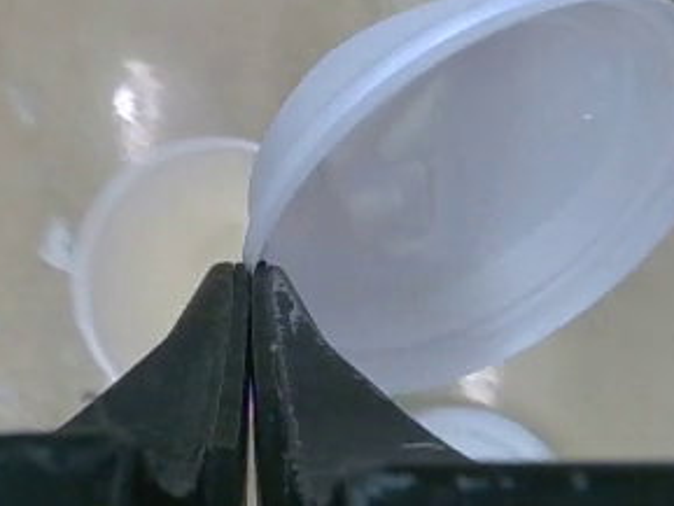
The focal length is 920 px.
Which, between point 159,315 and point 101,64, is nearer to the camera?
point 159,315

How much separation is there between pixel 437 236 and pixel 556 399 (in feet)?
0.708

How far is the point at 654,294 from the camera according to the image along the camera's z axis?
0.384 m

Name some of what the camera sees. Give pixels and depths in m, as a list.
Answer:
- lid (500, 185): 0.188 m

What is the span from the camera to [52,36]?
41.5cm

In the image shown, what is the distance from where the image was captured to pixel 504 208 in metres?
0.191

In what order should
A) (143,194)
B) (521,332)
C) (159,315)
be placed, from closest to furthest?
(521,332)
(143,194)
(159,315)

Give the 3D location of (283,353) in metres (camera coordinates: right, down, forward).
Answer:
(-0.006, 0.011, 0.103)

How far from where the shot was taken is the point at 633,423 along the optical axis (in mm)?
380

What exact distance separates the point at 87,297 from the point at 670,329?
233mm

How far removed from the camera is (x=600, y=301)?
38.5 centimetres

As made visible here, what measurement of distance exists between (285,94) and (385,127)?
0.242 metres

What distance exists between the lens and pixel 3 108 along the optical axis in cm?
41.3

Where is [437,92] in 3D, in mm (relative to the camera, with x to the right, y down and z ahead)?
(18, -30, 170)

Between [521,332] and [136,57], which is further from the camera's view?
[136,57]

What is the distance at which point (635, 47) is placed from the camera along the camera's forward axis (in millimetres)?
185

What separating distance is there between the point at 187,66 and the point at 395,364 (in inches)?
10.23

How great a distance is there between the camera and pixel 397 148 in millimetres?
172
